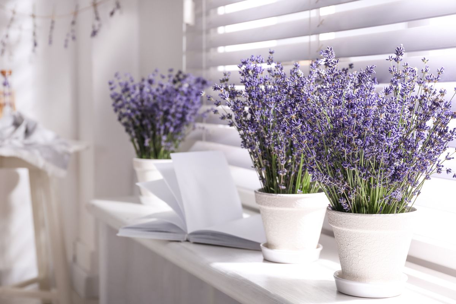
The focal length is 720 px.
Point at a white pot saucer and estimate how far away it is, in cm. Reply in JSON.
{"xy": [369, 287], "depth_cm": 99.9}
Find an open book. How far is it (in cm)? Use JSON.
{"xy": [198, 205], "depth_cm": 132.5}
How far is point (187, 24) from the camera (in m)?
1.827
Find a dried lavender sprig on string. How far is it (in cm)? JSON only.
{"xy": [34, 31], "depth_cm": 214.7}
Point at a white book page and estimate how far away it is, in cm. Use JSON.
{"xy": [206, 189], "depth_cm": 135.5}
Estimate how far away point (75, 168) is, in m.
2.288
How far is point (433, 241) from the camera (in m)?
1.167
